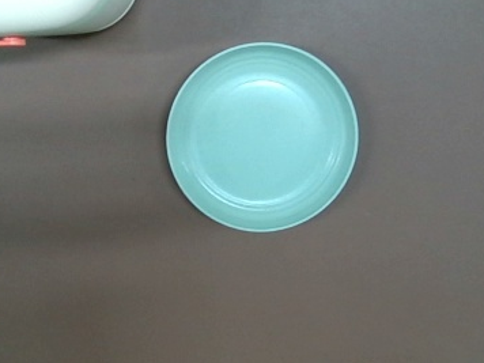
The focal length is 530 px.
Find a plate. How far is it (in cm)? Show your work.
Location: (263, 123)
Endpoints: (166, 136), (358, 136)
Apparent size = 358 − 166 = 192 px
Physical size ≈ 20.0 cm
Distance = focal length × physical size ÷ apparent size = 530 × 20.0 ÷ 192 = 55.2 cm
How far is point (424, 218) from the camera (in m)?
0.59
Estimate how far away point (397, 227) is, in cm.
58.9
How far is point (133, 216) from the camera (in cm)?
58.6
